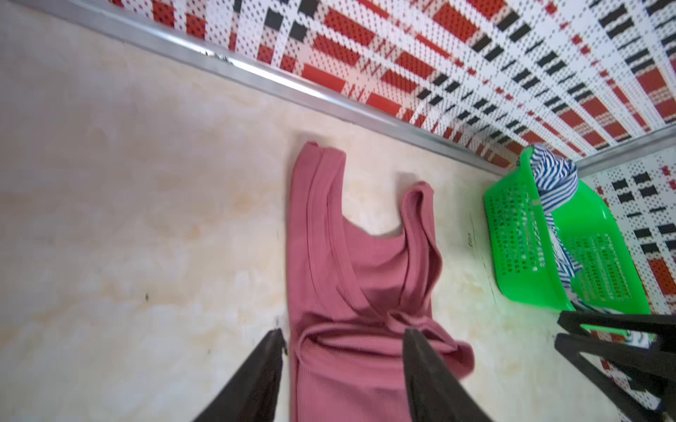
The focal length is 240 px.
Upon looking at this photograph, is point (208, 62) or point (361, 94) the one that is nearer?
point (208, 62)

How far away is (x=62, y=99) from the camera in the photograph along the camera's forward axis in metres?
0.186

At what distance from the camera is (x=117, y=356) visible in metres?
0.159

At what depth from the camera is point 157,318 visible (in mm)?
175

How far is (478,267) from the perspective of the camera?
1.272 ft

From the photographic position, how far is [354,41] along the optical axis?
31.5cm

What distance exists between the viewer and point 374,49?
12.83 inches

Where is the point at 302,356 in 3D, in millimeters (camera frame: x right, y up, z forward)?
(-34, -119, 204)

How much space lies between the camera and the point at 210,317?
0.191m

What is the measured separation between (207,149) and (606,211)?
2.509 ft

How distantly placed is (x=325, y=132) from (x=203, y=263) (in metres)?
0.201

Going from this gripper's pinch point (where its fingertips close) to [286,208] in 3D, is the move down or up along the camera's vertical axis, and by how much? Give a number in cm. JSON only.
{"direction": "up", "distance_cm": 5.2}

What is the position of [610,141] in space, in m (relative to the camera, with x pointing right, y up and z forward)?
(0.600, 0.142, 0.528)

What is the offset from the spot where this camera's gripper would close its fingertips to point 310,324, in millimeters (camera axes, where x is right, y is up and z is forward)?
(-30, -52, 132)

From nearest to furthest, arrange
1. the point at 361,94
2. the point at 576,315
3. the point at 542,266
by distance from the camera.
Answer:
the point at 576,315
the point at 542,266
the point at 361,94

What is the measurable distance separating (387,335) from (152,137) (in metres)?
0.276

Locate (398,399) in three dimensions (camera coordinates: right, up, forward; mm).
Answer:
(58, -184, 244)

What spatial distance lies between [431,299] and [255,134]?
0.292m

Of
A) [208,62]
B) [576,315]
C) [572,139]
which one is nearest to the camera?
[576,315]

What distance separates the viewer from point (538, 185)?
443 mm

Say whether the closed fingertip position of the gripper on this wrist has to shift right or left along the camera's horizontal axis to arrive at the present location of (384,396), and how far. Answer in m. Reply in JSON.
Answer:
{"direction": "right", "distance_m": 0.043}

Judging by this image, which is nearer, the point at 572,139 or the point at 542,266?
the point at 542,266

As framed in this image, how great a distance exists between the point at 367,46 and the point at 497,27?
0.550 ft

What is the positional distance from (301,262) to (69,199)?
18.0 centimetres

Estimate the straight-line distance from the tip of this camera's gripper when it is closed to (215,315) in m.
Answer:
0.146

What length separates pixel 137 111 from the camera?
210mm

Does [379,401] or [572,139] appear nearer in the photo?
[379,401]
